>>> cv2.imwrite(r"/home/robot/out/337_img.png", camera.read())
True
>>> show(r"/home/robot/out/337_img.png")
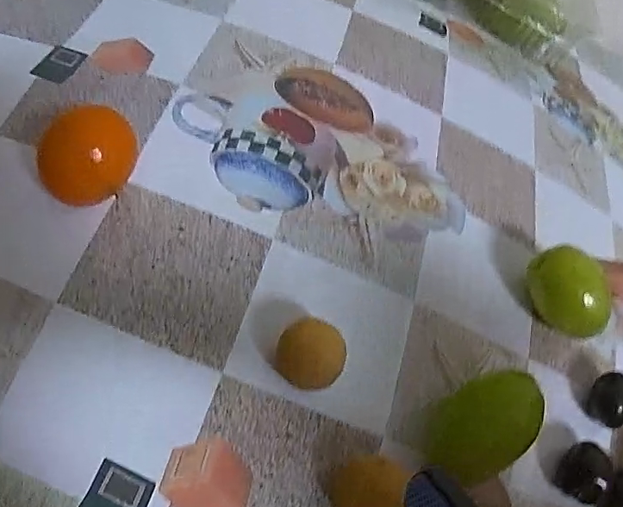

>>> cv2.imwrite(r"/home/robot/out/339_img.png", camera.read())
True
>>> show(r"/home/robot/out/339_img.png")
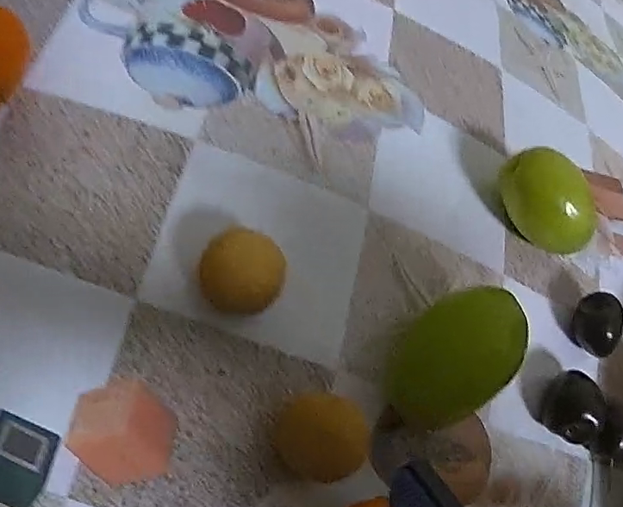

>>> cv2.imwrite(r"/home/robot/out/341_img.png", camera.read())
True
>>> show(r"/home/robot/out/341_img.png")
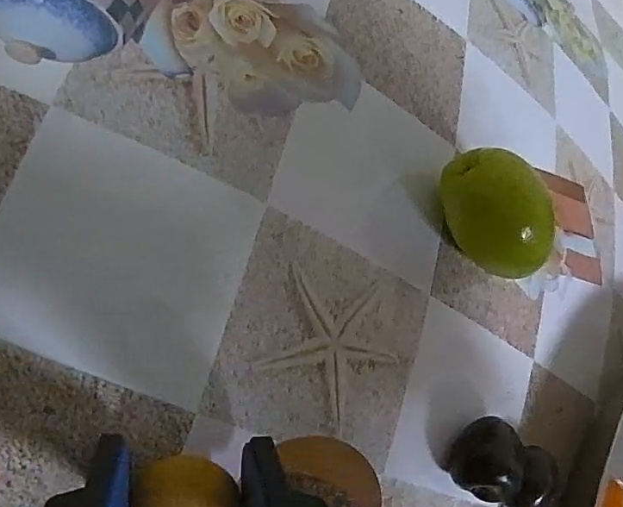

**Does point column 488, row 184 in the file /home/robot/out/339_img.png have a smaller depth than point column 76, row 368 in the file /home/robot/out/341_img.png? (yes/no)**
No.

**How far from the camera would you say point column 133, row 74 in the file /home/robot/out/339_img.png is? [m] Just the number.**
0.18

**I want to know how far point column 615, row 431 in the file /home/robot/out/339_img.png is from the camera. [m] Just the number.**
0.19

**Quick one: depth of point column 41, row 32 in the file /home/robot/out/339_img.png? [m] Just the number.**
0.17

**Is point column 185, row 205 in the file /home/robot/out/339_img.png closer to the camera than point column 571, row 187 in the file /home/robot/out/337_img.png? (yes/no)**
Yes.

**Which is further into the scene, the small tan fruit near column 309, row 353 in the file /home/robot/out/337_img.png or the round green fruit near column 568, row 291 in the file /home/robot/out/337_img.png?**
round green fruit

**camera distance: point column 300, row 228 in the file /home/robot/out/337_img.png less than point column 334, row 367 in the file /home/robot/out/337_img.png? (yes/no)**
No.

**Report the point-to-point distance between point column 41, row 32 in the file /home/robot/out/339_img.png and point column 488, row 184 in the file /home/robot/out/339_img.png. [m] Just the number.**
0.19

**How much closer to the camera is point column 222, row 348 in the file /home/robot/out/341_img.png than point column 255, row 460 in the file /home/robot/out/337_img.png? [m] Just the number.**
0.04

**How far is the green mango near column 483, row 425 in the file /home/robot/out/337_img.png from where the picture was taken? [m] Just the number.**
0.17

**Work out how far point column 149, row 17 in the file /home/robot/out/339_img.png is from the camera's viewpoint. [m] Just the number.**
0.19

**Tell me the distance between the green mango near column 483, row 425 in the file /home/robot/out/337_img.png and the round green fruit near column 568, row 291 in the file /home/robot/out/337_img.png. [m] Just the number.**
0.09

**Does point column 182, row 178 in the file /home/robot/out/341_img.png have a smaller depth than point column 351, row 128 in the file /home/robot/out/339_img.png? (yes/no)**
Yes.

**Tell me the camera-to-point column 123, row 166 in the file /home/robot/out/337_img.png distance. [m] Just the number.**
0.19

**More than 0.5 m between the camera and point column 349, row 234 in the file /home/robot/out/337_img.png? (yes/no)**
No.

